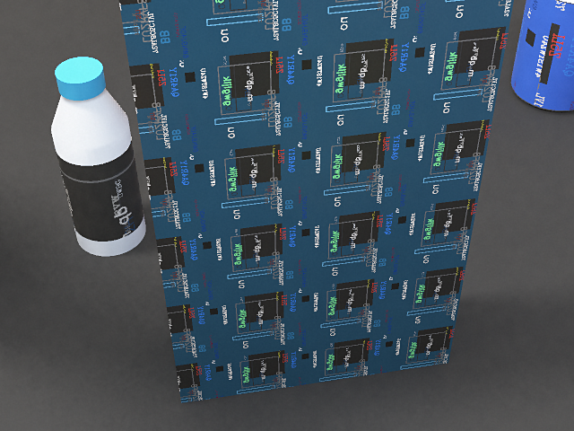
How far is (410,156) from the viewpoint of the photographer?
45.0 cm

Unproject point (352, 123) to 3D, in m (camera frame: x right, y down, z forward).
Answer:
(0.031, -0.044, 0.429)

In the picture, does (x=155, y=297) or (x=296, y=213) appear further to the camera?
(x=155, y=297)

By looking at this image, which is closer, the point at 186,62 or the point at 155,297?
the point at 186,62

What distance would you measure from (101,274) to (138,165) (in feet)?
0.394

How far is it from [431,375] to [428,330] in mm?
37

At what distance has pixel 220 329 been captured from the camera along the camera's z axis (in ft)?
1.685

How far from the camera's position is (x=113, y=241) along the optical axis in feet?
2.101

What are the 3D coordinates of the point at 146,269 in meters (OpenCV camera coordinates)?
(-0.100, 0.039, 0.639)

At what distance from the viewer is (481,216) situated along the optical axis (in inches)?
26.58

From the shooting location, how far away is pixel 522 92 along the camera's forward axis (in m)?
0.772

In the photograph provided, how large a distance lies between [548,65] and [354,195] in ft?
1.145

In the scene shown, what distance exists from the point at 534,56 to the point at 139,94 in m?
0.446

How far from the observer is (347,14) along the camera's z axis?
0.388 meters

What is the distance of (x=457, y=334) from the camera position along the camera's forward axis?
593mm

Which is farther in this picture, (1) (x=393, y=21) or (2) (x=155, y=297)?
(2) (x=155, y=297)

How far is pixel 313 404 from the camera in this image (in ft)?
1.817
